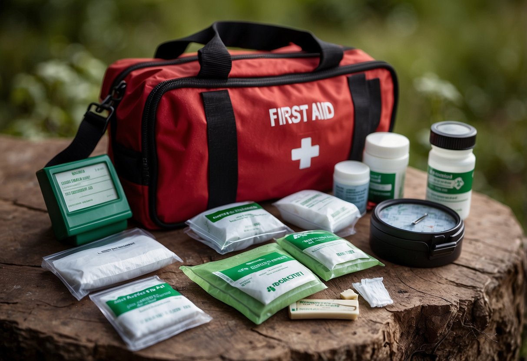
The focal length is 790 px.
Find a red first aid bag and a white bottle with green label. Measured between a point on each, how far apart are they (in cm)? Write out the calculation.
Red first aid bag: pixel (239, 119), depth ~ 67.1 cm
White bottle with green label: pixel (452, 165), depth ~ 66.8 cm
Difference across the image ~ 18.4 cm
Depth difference = 67.1 - 66.8 = 0.3 cm
Total distance = sqrt(difference across the image**2 + depth difference**2) = sqrt(18.4**2 + 0.3**2) = 18.4 cm
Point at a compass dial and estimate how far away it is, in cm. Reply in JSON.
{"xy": [417, 218], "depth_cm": 65.2}
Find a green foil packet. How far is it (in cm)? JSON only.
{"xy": [256, 281], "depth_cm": 57.5}
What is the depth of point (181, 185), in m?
0.661
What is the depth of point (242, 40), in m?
0.742
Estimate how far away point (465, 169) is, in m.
0.666
